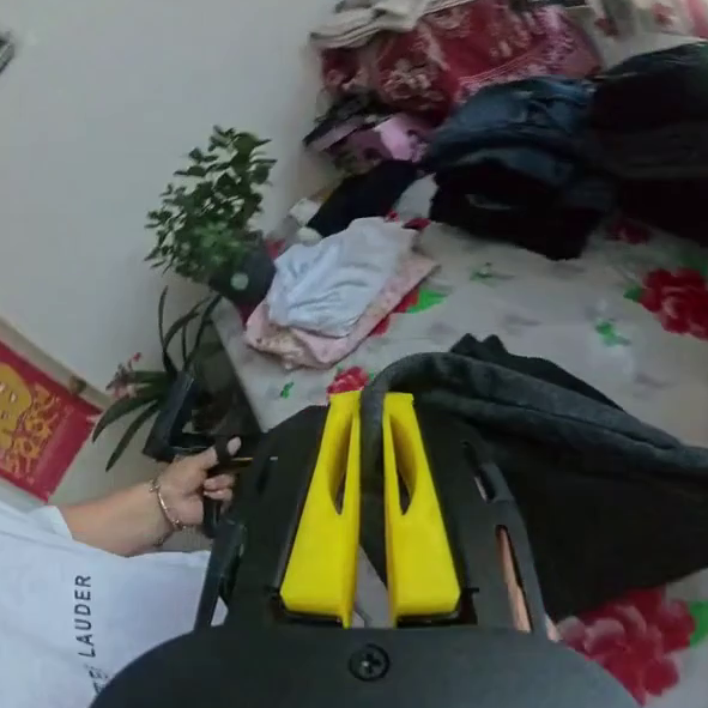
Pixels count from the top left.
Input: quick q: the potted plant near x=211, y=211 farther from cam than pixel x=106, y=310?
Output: no
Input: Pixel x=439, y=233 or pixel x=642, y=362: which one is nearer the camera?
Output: pixel x=642, y=362
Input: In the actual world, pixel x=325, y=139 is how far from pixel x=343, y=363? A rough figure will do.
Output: 0.98 m
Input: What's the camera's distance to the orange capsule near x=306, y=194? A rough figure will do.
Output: not in this picture
